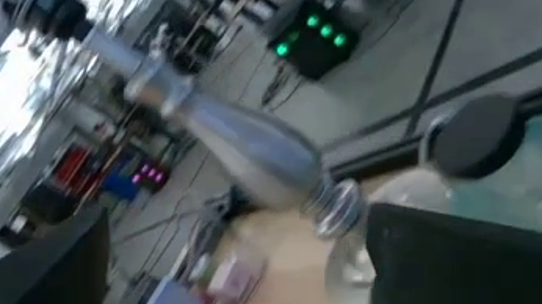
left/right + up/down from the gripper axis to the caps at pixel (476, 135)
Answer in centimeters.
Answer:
Go 12 centimeters to the right and 2 centimeters down.
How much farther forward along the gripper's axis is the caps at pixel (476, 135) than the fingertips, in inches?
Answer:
Estimated 5 inches.
